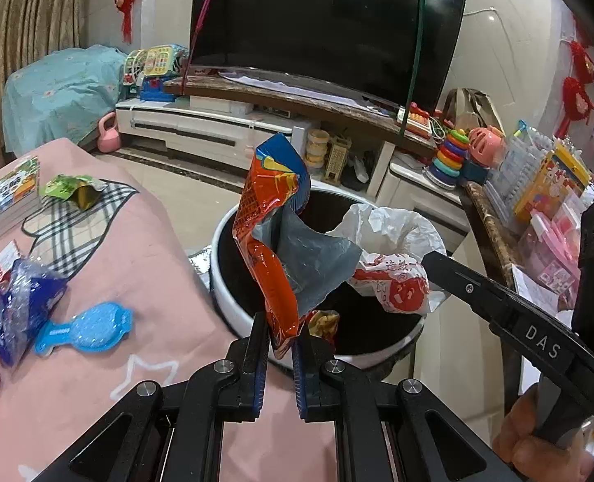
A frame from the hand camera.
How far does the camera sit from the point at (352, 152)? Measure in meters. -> 1.187 m
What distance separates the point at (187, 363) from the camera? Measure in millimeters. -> 151 mm
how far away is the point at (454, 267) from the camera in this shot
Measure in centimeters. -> 12.7 cm
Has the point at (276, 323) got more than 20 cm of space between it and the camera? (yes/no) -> no
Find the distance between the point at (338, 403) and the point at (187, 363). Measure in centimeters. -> 13.0 cm
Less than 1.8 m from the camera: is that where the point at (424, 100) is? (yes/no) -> yes
